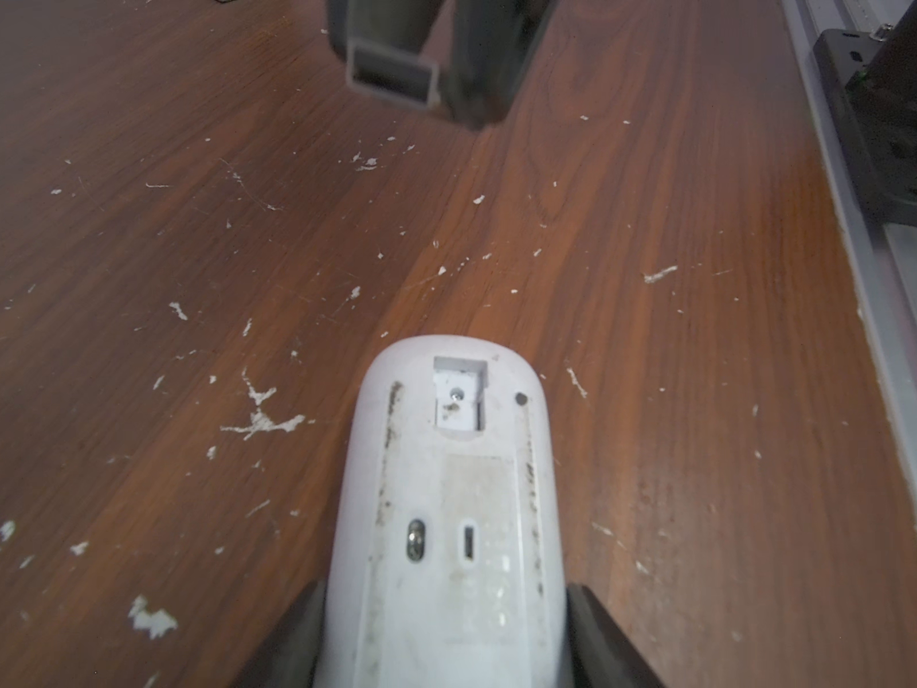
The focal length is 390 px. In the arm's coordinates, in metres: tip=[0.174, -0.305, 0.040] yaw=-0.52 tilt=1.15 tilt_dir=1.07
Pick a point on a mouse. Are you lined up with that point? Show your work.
Mouse: at (446, 507)
Where the gripper would land if it went straight down: (446, 588)
Offset right in the picture ≈ 0.000 m
Offset up in the picture ≈ 0.014 m
Picture right, in the arm's axes = (cos(yaw), sin(yaw)) = (cos(-0.52), sin(-0.52)) = (0.868, -0.497)
Picture up, in the arm's axes = (-sin(yaw), cos(yaw)) = (0.497, 0.868)
Move = offset right · picture right + offset up · picture up = 0.000 · (0.868, -0.497) + 0.014 · (0.497, 0.868) = (0.007, 0.012) m
Goal = tip + move = (0.174, -0.305) + (0.007, 0.012) = (0.181, -0.293) m
Distance to move = √(0.007² + 0.012²) = 0.014 m
Lined up (within 0.02 m)? 0.014 < 0.02, so yes
